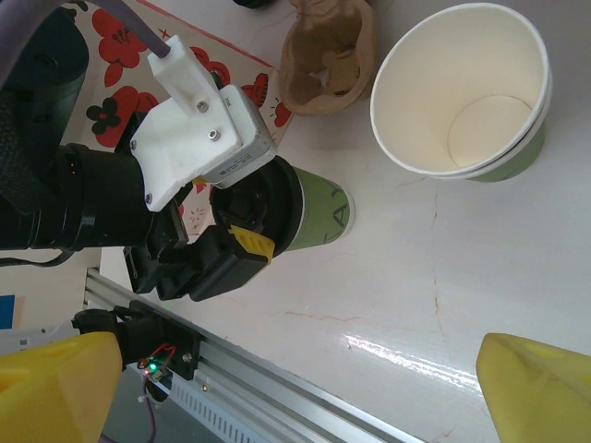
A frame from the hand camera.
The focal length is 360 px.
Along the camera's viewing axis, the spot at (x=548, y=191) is 0.26 metres out.
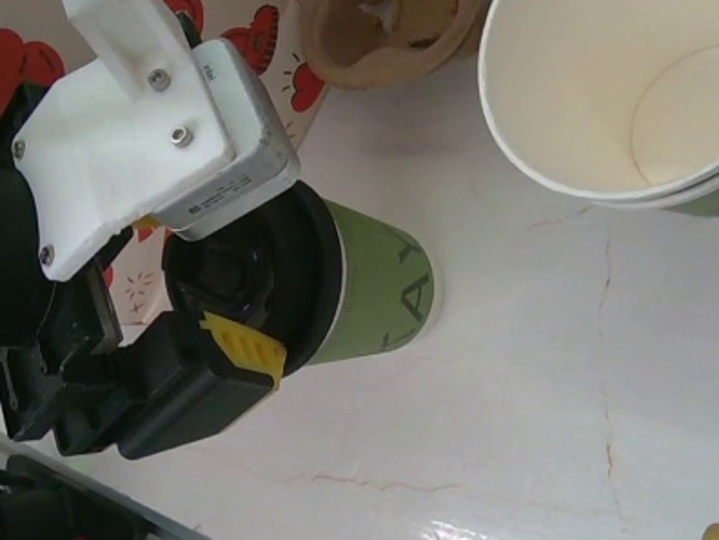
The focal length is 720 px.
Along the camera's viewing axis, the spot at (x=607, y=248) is 0.32 metres out.
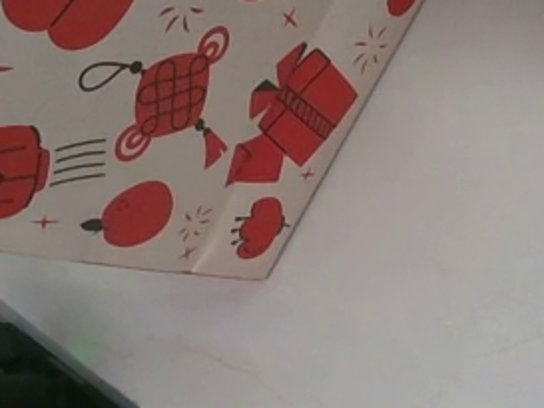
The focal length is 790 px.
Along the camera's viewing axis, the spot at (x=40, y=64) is 0.28 metres out.
